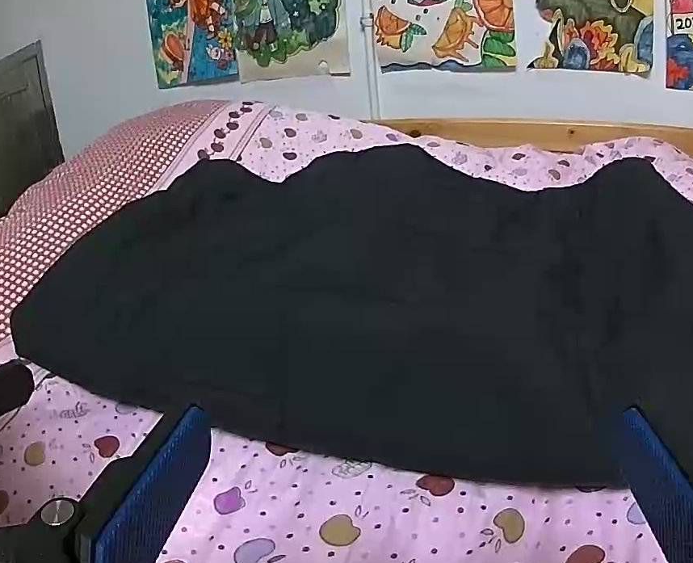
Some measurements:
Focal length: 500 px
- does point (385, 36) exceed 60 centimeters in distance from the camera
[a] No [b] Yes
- b
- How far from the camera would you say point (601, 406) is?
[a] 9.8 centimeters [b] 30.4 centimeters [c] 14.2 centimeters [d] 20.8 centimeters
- d
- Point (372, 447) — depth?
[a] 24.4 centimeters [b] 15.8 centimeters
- a
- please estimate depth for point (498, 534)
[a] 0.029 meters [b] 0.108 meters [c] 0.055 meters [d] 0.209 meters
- d
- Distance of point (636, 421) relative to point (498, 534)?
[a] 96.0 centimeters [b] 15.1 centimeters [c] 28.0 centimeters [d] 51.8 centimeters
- b
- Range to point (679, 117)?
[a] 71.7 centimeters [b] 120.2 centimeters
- a
